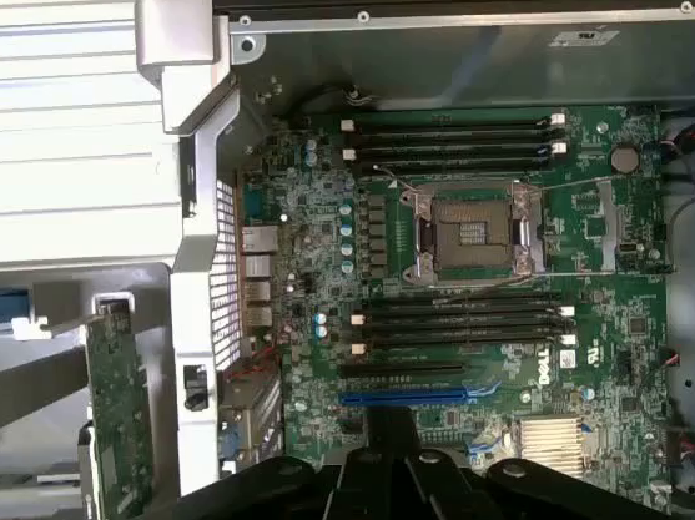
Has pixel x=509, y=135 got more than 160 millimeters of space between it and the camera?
yes

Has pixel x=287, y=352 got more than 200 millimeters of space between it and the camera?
yes

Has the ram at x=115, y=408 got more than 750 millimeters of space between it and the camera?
no

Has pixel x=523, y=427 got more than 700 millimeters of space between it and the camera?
no

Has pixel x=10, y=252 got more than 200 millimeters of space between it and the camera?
yes

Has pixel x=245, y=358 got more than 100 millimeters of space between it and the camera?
yes

